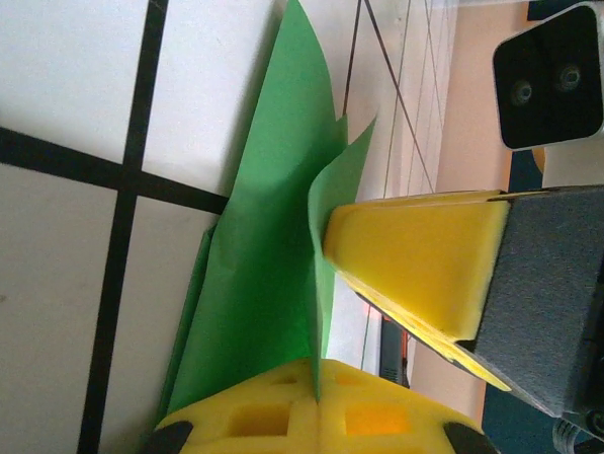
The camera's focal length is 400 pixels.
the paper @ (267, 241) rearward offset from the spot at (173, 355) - 1.0 inches.
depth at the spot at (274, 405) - 2.8 inches.
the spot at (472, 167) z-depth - 25.9 inches.
